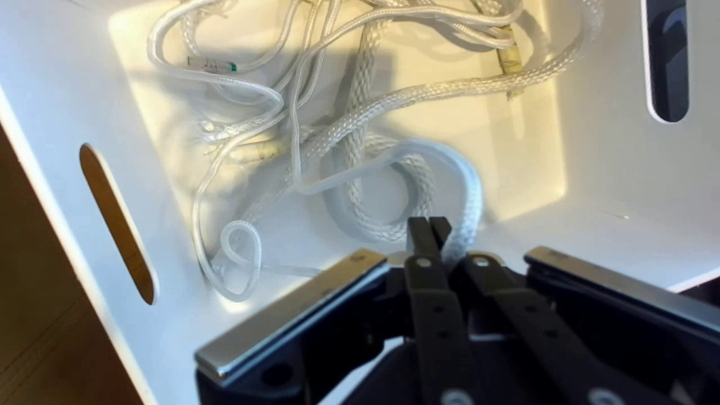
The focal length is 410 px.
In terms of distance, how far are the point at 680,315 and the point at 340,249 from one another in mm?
306

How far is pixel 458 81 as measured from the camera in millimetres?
366

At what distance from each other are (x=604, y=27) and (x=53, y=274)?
0.435 meters

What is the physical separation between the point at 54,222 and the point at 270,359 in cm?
14.9

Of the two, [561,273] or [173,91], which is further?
[173,91]

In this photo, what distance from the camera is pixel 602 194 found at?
383mm

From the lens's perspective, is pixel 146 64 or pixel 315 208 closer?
pixel 146 64

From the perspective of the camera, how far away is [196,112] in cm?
33.1

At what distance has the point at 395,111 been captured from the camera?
0.363m

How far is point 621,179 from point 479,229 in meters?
0.129

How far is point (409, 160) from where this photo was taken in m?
0.374

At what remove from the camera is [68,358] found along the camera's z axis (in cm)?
24.8

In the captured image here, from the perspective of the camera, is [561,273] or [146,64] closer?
[561,273]

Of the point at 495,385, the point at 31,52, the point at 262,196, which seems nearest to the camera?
the point at 495,385

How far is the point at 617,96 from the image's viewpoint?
336 millimetres

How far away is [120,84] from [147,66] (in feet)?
0.084

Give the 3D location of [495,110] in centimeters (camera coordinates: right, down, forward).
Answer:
(12.8, -8.6, 38.6)

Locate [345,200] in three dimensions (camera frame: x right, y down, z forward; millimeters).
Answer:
(-13, -2, 375)

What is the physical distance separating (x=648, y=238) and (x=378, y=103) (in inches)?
9.42

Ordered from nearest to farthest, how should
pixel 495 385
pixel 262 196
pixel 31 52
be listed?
1. pixel 495 385
2. pixel 31 52
3. pixel 262 196

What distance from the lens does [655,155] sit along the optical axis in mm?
321

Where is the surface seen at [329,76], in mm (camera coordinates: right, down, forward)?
(-25, -106, 346)

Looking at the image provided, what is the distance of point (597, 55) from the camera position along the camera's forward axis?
342 millimetres
